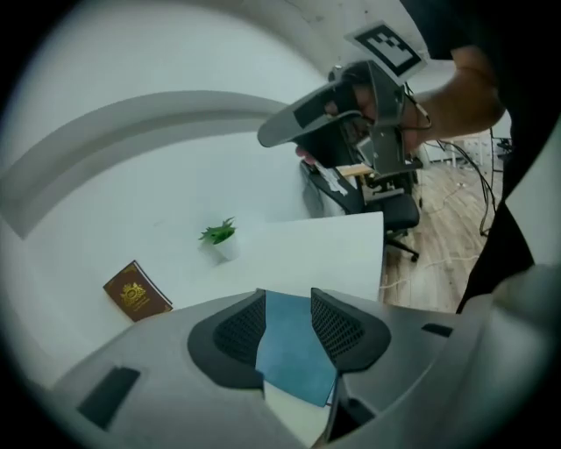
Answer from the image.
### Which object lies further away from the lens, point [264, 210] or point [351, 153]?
point [264, 210]

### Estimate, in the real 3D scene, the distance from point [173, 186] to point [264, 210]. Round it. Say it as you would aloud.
forty-nine centimetres

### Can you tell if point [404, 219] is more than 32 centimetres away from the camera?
yes

